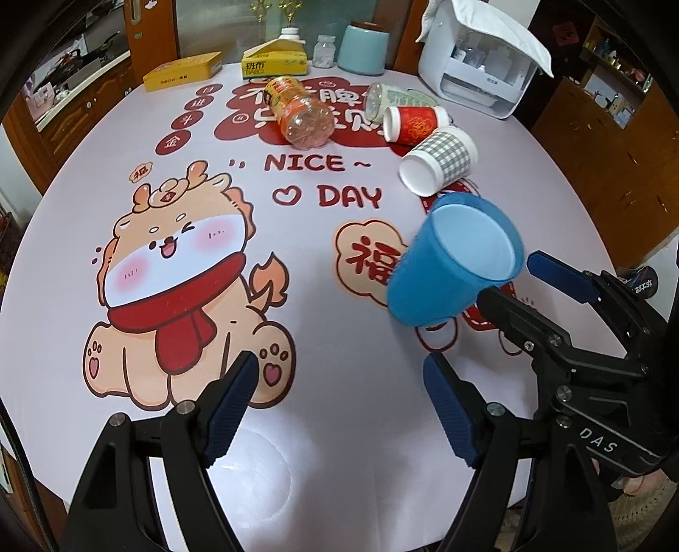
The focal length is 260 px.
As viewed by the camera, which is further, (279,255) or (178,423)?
(279,255)

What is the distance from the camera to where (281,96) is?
10.05 inches

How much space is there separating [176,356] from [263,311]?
0.08 m

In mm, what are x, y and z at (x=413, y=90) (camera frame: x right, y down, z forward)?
(171, -450, 451)

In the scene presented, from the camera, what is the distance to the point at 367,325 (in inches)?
8.05

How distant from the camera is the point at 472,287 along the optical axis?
0.406 ft

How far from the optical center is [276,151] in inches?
10.99

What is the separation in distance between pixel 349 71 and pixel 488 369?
0.63m

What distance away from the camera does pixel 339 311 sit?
20.6cm

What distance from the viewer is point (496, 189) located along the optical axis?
0.32 meters

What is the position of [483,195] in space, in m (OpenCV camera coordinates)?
(0.202, -0.128, 0.306)

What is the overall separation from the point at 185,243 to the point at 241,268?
0.215ft

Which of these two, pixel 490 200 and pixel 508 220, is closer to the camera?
pixel 508 220

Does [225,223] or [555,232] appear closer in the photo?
[225,223]

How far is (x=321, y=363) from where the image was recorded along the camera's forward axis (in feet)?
0.61

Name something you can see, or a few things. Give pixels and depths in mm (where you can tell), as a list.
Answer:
- green can [395, 102]: 295 mm
- checked paper cup [437, 164]: 233 mm
- orange bottle [297, 113]: 235 mm
- red paper cup [414, 123]: 277 mm
- white appliance [480, 72]
- teal jar [363, 43]

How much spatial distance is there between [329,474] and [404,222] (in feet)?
0.78

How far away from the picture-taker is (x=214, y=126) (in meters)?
0.29
